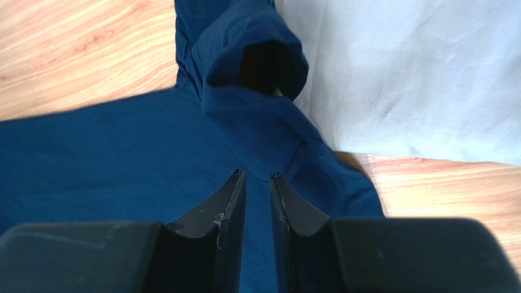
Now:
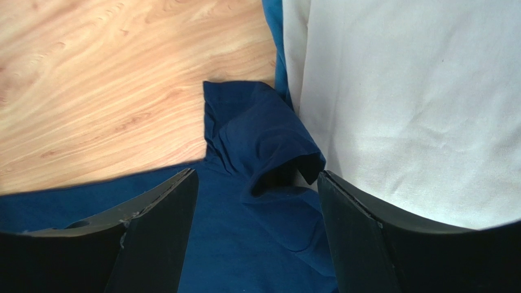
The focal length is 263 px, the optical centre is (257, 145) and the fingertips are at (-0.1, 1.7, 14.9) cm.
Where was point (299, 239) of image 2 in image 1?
[274, 165]
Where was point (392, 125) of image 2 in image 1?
[392, 33]
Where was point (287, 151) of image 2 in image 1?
[256, 30]
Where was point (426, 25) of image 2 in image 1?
out of view
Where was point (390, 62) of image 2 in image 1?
out of view
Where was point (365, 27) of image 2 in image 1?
out of view
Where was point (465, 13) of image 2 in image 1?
out of view
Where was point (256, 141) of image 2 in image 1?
[224, 34]
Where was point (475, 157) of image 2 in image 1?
[487, 74]
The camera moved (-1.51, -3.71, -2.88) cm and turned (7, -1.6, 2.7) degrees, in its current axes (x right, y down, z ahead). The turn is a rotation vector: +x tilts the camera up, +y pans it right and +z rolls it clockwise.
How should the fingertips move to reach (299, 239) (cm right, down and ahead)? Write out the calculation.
Same point in image 1: (274, 165)
Lens distortion: small
Corrected for the turn = (274, 165) rotated by (-7, 1.6, -2.7) degrees = (283, 197)
Shift in y = 197 − 239 = -42 px
Pixels from centre = 197 − 145 = 52 px
Depth = (focal length × move down − pixels from centre × move ahead) / shift = (263 × (-3.71) − 52 × (-2.88)) / (-42) = (-975.73 − (-149.76)) / (-42) = -825.97 / (-42) = 19.7 cm
Right of the camera = (x − centre x) × depth / focal length = (299 − 257) × 19.7 / 263 = 3.1 cm
Down from the camera = (y − centre y) × depth / focal length = (239 − 145) × 19.7 / 263 = 7.0 cm
Offset = (right, down, depth) − fingertips = (3.1, 7.0, 19.7) − (-0.1, 1.7, 14.9) = (3.2, 5.3, 4.8) cm
Would closing now pinch that exact spot? no
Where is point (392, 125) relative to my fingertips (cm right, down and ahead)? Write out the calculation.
Same point in image 1: (392, 33)
Lens distortion: small
Corrected for the turn = (392, 33) rotated by (-7, 1.6, -2.7) degrees = (391, 62)
Shift in y = 62 − 125 = -63 px
Pixels from centre = 62 − 145 = -83 px
Depth = (focal length × move down − pixels from centre × move ahead) / shift = (263 × (-3.71) − (-83) × (-2.88)) / (-63) = (-975.73 − 239.04) / (-63) = -1214.77 / (-63) = 19.3 cm
Right of the camera = (x − centre x) × depth / focal length = (392 − 257) × 19.3 / 263 = 9.9 cm
Down from the camera = (y − centre y) × depth / focal length = (125 − 145) × 19.3 / 263 = -1.5 cm
Offset = (right, down, depth) − fingertips = (9.9, -1.5, 19.3) − (-0.1, 1.7, 14.9) = (10.0, -3.2, 4.4) cm
Would closing now pinch that exact spot? no
